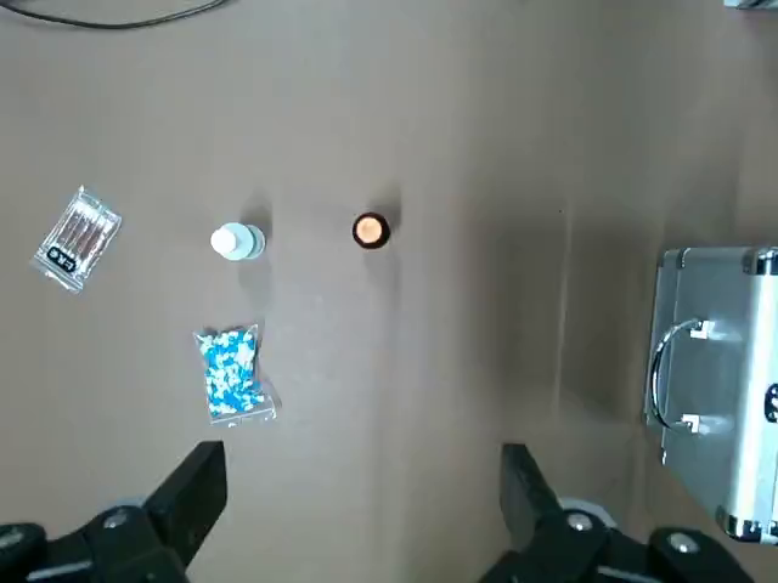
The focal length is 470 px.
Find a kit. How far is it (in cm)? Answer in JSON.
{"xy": [716, 412], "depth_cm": 43.9}
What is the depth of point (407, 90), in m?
0.620
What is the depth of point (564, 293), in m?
0.646
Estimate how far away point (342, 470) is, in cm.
67.6
